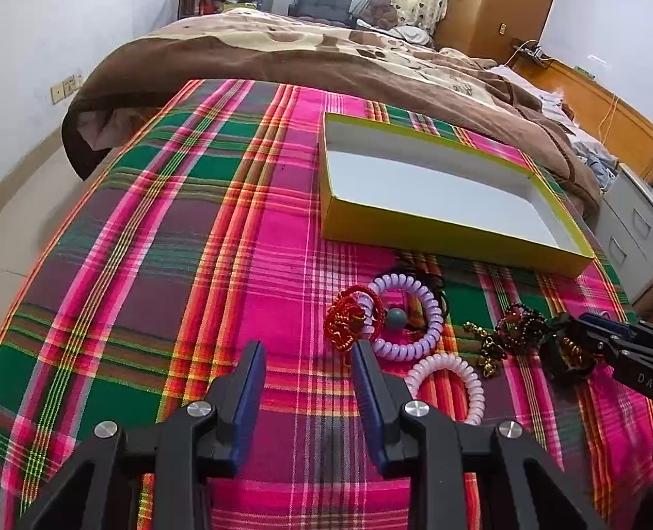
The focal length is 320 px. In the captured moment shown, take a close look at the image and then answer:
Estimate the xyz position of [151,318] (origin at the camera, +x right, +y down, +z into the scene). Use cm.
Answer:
(-9.2, 2.8, 14.7)

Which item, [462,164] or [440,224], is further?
[462,164]

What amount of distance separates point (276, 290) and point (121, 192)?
14.6 cm

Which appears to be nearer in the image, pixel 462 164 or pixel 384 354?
pixel 384 354

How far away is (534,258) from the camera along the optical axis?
0.23 meters

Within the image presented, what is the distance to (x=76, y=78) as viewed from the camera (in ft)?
3.26

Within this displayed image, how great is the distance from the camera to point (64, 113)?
1.01 meters

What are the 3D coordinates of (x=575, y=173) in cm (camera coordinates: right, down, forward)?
(83.4, -30.3, 78.4)

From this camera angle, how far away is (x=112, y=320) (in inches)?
5.48

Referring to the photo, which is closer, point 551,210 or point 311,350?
point 311,350

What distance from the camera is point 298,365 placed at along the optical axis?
152 millimetres

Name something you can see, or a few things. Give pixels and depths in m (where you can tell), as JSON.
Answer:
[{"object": "plaid cloth", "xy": [149, 226], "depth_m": 0.187}, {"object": "lilac spiral band", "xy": [404, 312]}, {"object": "red-and-gold ornament", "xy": [345, 318], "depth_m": 0.154}, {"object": "brown blanket", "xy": [293, 44], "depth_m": 0.803}]

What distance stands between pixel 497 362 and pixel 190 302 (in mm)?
190

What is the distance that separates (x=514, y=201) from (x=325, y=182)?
25.3 centimetres

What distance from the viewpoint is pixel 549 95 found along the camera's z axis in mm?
1320

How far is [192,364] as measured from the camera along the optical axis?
138 millimetres

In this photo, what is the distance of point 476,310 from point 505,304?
0.03 meters

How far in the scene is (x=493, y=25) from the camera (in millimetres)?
1529
